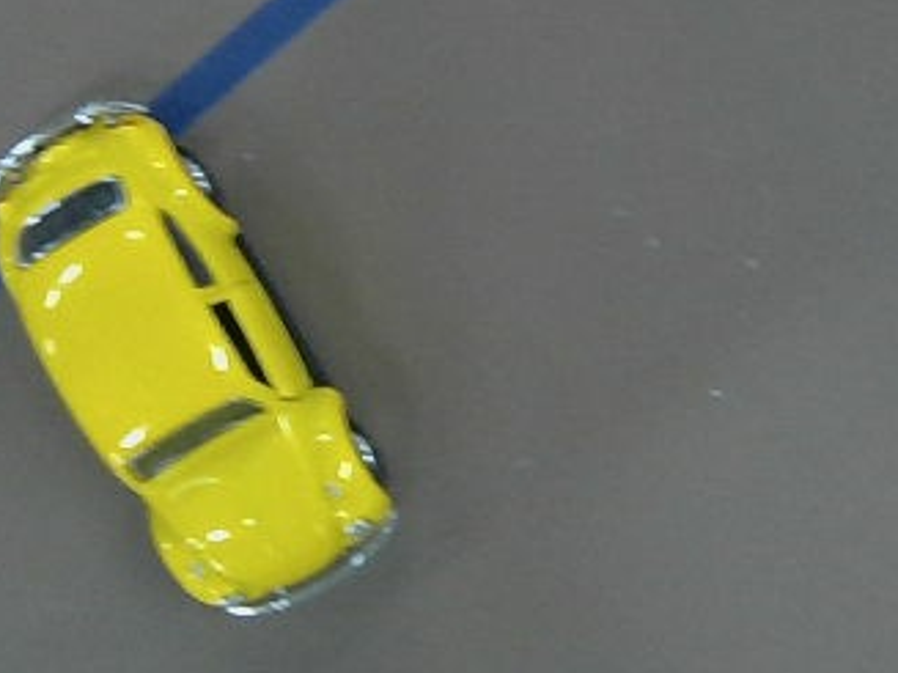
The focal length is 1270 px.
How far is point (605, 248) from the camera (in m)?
0.262
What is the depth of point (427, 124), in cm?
26.3
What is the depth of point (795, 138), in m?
0.261
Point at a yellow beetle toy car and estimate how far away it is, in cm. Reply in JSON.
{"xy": [182, 369], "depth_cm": 23.8}
